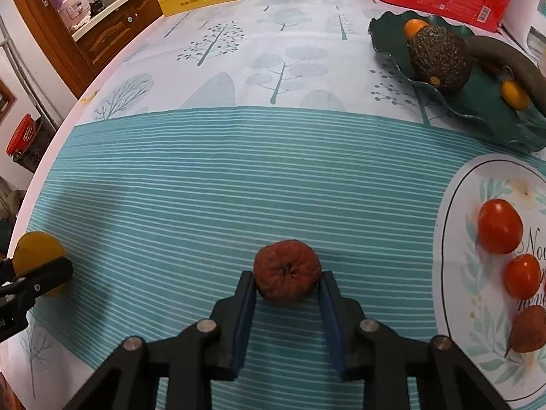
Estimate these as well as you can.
Is pulling the avocado at x=440, y=59 to the right in the photo a way to move it away from the brown fruit at x=286, y=268?
Yes.

From the camera's view, which way should the brown fruit at x=286, y=268 be slid if it is meant to get closer to the avocado at x=440, y=59 sideways: left or right?
Right.

